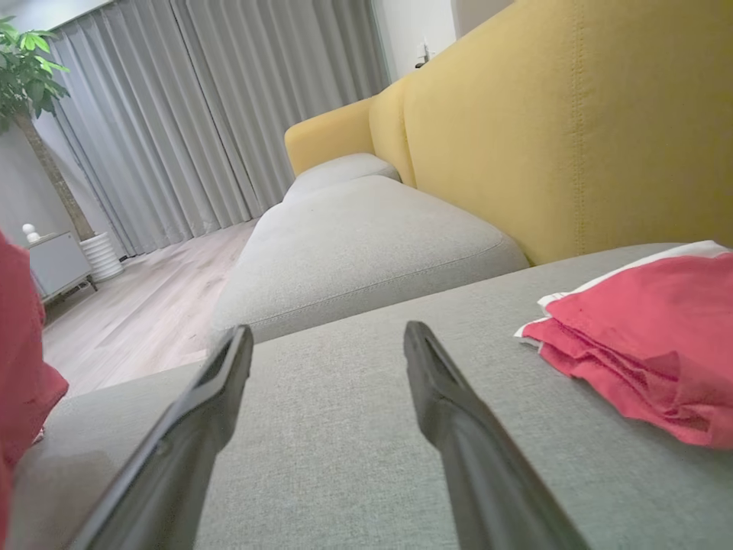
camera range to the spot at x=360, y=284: 61 cm
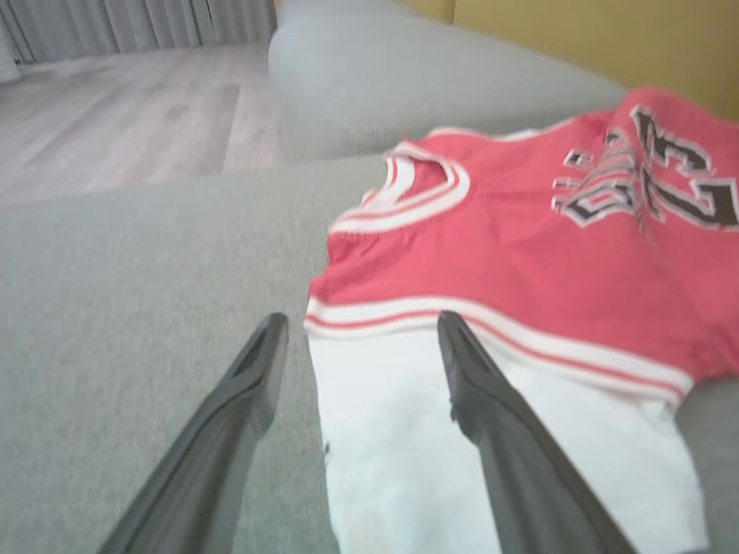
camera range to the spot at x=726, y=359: 15 cm
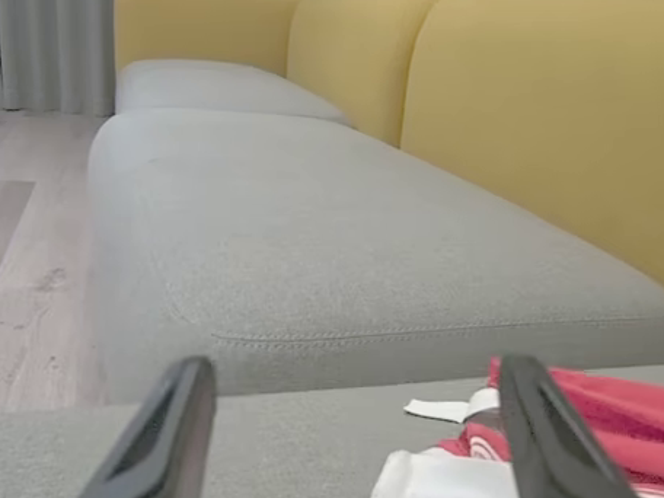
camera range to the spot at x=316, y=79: 230 cm
